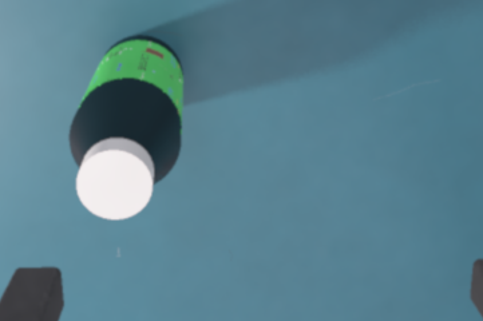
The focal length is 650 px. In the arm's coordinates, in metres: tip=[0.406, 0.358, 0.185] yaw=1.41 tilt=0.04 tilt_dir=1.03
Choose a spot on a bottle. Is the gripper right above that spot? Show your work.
Bottle: at (127, 126)
Going straight down, the gripper lands at: (214, 20)
Offset right in the image ≈ -0.042 m
Offset up in the image ≈ -0.019 m
Image right, in the arm's axes = (cos(yaw), sin(yaw)) = (cos(1.41), sin(1.41)) = (0.160, 0.987)
Image up, in the arm's axes = (-sin(yaw), cos(yaw)) = (-0.987, 0.160)
Move = offset right * image right + offset up * image up = -0.042 * (0.160, 0.987) + (-0.019) * (-0.987, 0.160) = (0.012, -0.044) m
Goal = tip + move = (0.406, 0.358) + (0.012, -0.044) = (0.418, 0.314) m
Length of the move = sqrt(0.012^2 + (-0.044)^2) = 0.046 m
Lined up (within 0.02 m)? 0.046 >= 0.02, so no
